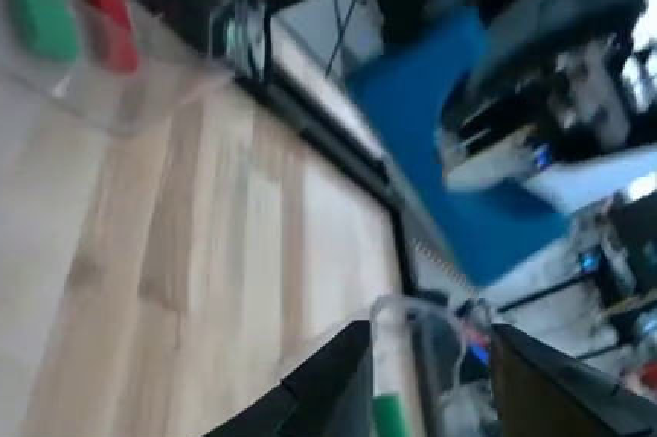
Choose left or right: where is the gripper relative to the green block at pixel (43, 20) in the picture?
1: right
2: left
1
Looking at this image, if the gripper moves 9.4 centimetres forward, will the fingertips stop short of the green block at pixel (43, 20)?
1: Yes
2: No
1
